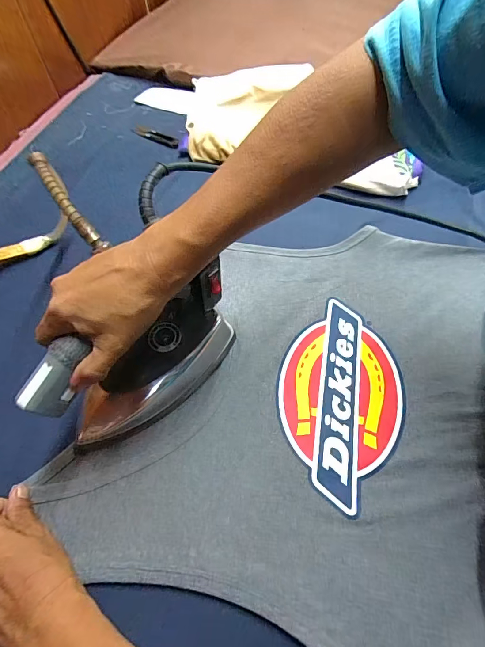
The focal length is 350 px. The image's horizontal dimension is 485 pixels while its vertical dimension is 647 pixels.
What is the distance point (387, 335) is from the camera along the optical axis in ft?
1.336

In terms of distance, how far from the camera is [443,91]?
0.187 metres

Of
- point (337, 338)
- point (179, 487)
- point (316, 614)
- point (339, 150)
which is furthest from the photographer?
point (337, 338)

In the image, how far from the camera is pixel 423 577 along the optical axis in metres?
0.282

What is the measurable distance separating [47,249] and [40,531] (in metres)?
0.341

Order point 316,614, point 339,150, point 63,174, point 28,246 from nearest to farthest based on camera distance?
point 339,150 → point 316,614 → point 28,246 → point 63,174

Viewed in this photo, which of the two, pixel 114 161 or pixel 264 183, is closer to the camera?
pixel 264 183

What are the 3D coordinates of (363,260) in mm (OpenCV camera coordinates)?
(169, -86, 467)

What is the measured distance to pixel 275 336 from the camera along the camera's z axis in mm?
411

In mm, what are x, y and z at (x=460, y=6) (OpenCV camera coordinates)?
(108, -155, 165)

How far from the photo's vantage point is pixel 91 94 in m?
0.722

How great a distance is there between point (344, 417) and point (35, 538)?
288mm

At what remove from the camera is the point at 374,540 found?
0.297 meters

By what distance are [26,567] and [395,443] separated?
325 mm

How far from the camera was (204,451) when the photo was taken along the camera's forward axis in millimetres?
345

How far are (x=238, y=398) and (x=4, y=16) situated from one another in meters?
0.700

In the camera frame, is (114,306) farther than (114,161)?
No

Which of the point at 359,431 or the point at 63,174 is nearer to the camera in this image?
the point at 359,431

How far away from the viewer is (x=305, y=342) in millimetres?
406

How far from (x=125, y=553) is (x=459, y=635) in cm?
28.0

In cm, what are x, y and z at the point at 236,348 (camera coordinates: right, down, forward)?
(-0.5, 3.0, 40.4)

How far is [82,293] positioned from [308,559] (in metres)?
0.284

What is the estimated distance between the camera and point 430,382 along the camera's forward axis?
371 mm
